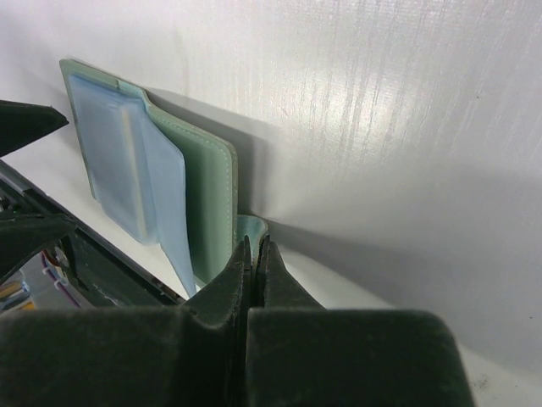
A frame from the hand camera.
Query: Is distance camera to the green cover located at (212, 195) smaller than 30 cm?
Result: yes
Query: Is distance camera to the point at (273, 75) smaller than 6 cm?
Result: no
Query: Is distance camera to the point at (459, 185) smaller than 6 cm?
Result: no
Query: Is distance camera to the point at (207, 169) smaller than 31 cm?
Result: yes
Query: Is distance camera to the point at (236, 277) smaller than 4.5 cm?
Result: no
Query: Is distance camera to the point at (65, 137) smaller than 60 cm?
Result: yes
